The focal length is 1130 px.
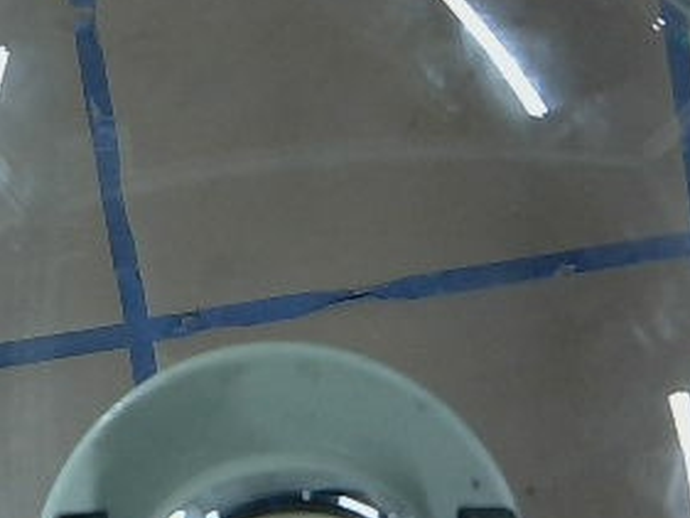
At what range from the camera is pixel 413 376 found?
1.552ft

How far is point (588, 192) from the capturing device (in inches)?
18.59

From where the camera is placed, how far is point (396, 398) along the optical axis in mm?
170

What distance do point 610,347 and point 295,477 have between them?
35.1 centimetres

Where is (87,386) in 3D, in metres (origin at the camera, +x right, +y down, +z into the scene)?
(-0.104, 0.052, 0.455)

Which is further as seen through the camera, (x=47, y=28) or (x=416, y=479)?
(x=47, y=28)

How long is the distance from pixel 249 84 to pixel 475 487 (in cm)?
28.2

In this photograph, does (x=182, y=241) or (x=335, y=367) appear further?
(x=182, y=241)

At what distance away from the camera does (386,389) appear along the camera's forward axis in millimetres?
170

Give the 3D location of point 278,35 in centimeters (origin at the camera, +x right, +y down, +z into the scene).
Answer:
(-2.4, -8.0, 40.5)

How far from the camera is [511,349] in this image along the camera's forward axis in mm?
477

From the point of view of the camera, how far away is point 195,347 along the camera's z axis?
0.459 metres

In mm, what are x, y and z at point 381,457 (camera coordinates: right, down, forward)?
(5, 28, 166)

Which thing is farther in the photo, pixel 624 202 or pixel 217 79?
pixel 624 202

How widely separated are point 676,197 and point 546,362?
0.274 ft

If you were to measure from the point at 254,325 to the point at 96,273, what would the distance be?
6.7cm

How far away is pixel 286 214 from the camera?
0.458 meters

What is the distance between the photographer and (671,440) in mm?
489

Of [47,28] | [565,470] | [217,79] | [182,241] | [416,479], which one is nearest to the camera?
[416,479]

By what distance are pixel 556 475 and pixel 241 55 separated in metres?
0.215

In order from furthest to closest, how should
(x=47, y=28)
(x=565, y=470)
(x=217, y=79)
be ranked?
(x=565, y=470) > (x=217, y=79) > (x=47, y=28)

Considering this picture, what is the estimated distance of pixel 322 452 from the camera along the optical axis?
0.536 feet

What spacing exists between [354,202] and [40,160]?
0.416 ft
